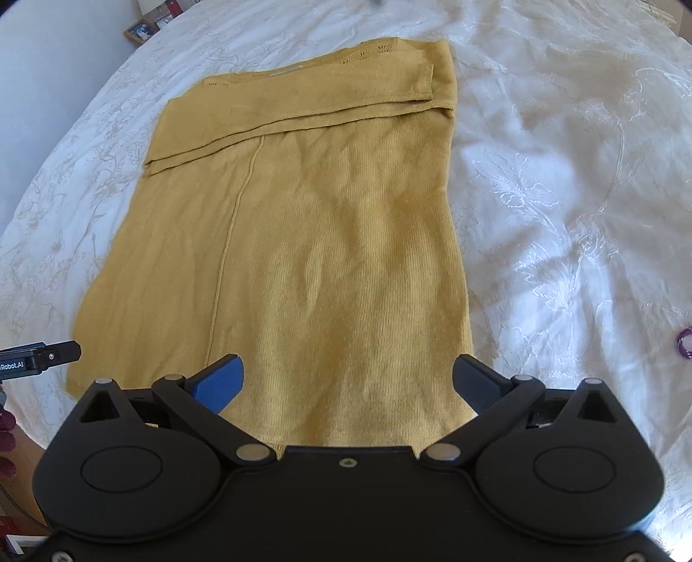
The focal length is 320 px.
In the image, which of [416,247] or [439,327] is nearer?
[439,327]

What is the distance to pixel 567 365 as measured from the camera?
0.166m

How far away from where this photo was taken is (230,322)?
9.35 inches

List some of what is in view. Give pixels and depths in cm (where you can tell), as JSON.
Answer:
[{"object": "floral-embroidered bedspread", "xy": [562, 194], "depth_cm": 21.9}, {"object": "purple ring", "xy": [685, 343]}]

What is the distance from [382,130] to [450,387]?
0.235 metres

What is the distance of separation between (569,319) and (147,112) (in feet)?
2.292

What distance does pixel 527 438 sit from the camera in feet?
0.181

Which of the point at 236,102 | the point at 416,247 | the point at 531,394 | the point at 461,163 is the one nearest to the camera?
the point at 531,394

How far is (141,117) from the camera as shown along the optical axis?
45.7 cm

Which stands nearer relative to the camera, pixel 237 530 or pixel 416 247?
pixel 237 530

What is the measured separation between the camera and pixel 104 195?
37.7cm

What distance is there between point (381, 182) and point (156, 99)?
0.540 meters

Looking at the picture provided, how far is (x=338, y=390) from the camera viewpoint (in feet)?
0.635

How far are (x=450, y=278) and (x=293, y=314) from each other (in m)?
0.113

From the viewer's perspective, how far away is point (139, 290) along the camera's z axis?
28.0cm

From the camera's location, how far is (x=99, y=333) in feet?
0.876

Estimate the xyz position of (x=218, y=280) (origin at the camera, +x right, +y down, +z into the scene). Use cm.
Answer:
(-11.1, -0.2, 25.6)

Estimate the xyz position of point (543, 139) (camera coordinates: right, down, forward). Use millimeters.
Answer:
(183, -136, 243)
